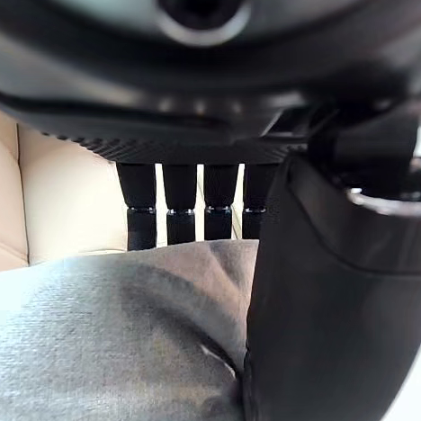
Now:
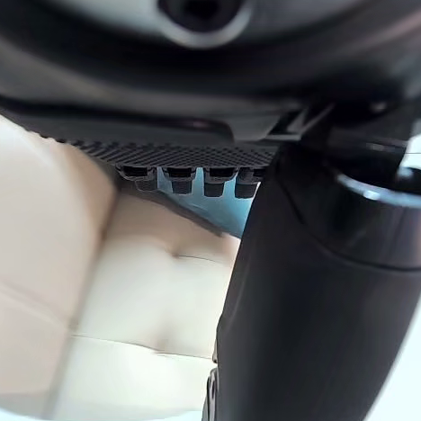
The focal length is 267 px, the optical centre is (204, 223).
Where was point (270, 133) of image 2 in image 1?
on the gripper
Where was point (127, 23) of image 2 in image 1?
on the gripper
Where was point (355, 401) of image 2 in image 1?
on the gripper
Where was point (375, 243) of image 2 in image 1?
on the gripper
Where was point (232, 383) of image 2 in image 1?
on the gripper
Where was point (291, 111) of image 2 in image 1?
on the gripper
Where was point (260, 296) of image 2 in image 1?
on the gripper
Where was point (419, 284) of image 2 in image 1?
on the gripper
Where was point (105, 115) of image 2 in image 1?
on the gripper
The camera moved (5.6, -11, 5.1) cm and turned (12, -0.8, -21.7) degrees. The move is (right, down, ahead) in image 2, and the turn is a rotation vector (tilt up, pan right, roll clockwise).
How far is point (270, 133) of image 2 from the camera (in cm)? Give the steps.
Same point in image 1: it moves with the camera, so can't triangulate
Depth ~ 5.5 cm
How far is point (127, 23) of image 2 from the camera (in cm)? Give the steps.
Same point in image 1: it moves with the camera, so can't triangulate
Depth ~ 4.0 cm
